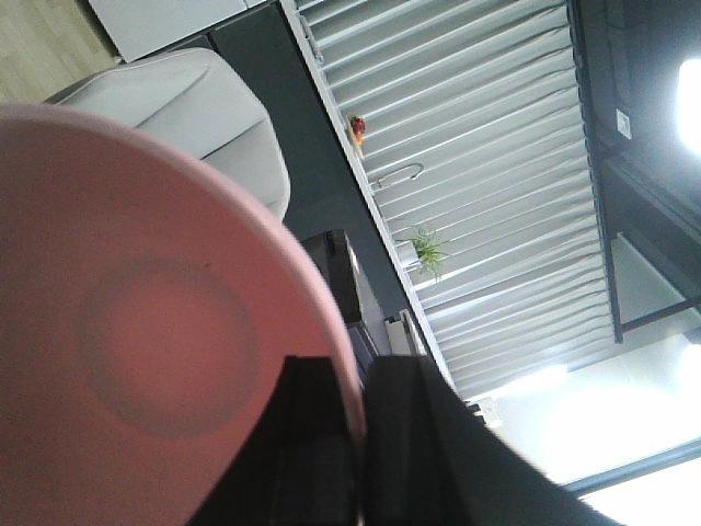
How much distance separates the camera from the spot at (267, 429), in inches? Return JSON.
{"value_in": 4}
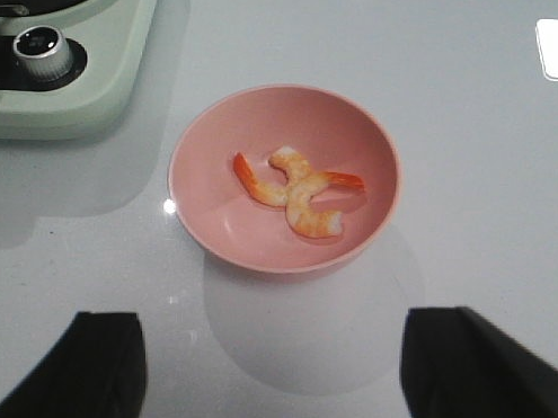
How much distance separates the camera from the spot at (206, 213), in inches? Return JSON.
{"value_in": 14}
